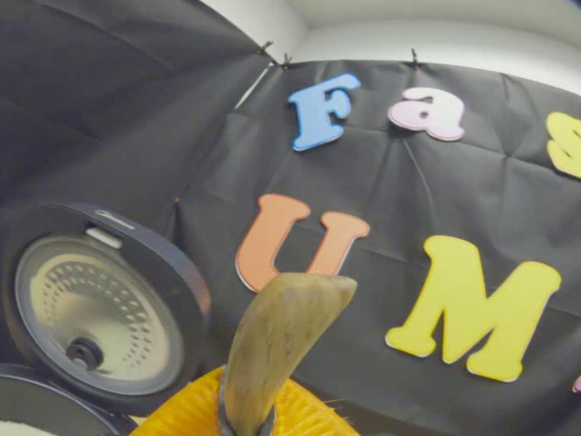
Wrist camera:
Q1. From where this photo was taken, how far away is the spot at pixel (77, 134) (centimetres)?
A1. 79.3 centimetres

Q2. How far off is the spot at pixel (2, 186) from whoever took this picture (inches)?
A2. 24.8 inches

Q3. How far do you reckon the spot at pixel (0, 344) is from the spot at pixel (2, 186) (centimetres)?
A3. 62.8 centimetres

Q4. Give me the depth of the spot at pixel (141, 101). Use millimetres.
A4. 899 millimetres

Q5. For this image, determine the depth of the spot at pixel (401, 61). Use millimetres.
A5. 1023 millimetres

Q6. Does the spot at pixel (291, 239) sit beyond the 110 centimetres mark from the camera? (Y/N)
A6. N

